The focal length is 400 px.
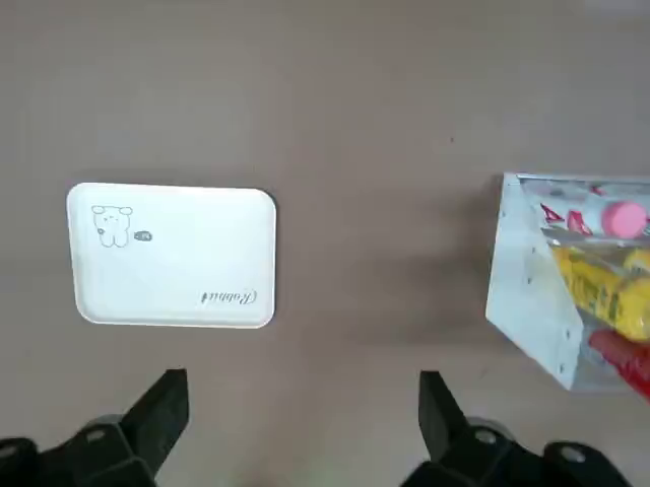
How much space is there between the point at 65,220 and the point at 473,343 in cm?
67.7

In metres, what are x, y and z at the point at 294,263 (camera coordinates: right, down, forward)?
(-0.051, 0.022, 0.619)

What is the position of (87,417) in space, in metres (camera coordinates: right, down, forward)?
(-0.406, 0.286, 0.663)

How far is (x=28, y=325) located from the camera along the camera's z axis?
2.047ft

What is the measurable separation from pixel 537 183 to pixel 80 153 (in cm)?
67.0

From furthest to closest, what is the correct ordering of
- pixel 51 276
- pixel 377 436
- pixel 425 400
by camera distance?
pixel 377 436 → pixel 51 276 → pixel 425 400

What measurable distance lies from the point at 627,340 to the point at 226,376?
0.555 m

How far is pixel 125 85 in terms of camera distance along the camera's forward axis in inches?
21.75

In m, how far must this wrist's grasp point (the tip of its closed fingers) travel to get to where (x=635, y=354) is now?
0.411

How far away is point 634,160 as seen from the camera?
604 mm

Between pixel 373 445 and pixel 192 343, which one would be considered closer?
pixel 192 343

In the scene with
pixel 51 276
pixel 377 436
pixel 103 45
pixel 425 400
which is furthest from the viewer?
pixel 377 436

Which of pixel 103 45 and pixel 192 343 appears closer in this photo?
pixel 103 45

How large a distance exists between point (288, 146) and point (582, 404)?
0.676 metres

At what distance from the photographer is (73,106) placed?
556 mm

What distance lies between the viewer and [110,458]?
3.56 inches

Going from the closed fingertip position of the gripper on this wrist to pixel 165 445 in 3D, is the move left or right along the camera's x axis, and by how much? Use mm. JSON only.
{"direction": "left", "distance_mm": 43}

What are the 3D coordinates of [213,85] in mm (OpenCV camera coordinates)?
(-160, -233, 557)

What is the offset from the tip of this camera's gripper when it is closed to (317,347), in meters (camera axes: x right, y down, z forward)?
(-0.007, 0.112, 0.495)

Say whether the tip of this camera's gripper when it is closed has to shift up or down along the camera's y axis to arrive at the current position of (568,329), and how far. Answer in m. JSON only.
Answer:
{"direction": "down", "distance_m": 0.041}

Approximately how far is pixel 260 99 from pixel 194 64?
0.103m

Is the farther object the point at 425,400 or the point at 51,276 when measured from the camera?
the point at 51,276

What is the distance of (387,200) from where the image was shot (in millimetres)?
603

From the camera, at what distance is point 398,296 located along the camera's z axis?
0.638 metres

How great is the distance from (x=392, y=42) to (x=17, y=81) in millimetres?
528

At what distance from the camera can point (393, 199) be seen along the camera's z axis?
603 millimetres

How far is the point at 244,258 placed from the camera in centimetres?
61.1
